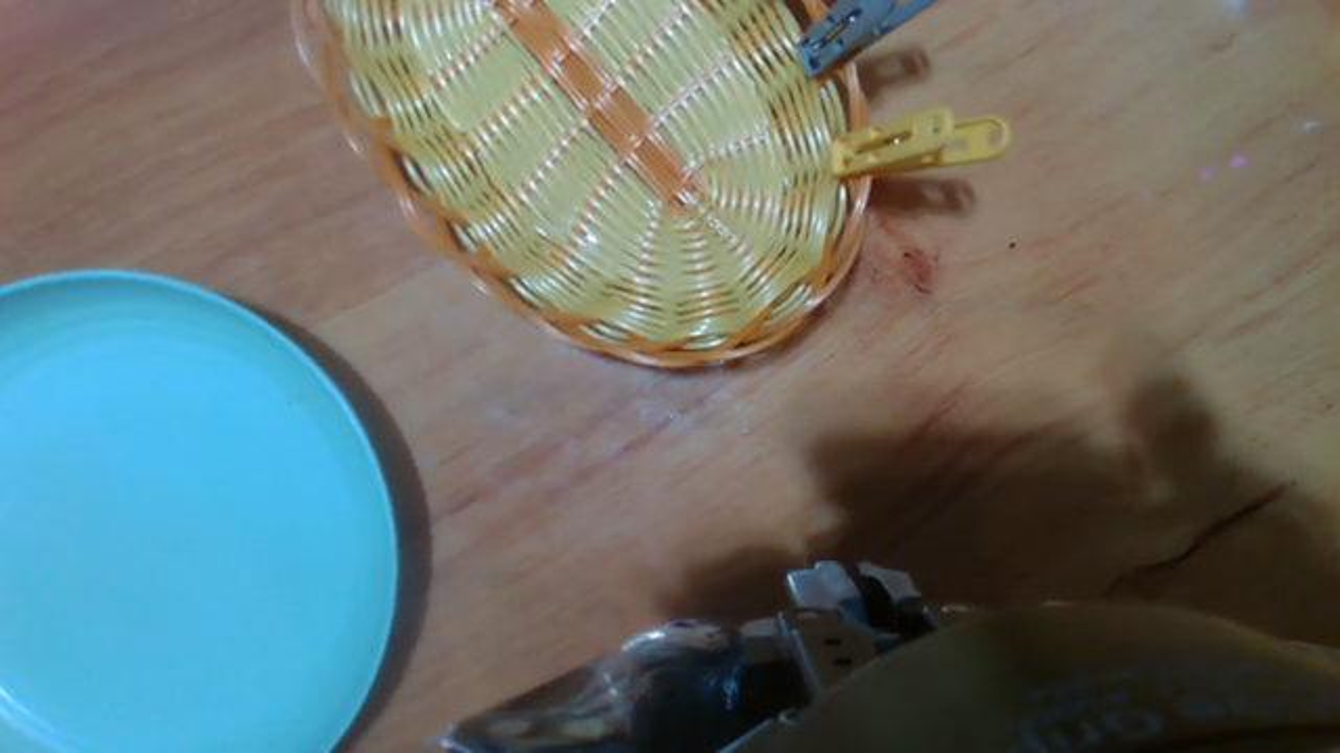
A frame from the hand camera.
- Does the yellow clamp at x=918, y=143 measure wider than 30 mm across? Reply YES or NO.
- NO.
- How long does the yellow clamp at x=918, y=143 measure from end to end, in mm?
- Approx. 55 mm.
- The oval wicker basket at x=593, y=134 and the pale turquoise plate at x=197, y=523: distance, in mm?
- Approx. 203 mm.
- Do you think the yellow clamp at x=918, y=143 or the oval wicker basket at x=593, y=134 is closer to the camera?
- The yellow clamp.
